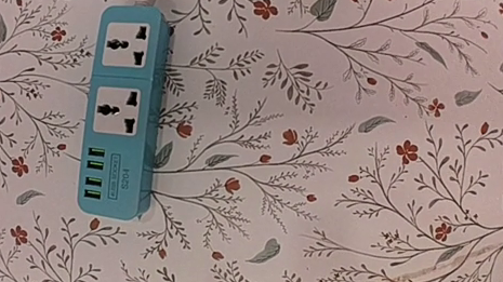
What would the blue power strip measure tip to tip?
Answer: 157 mm
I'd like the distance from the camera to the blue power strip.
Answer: 260 mm
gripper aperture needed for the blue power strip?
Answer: 53 mm
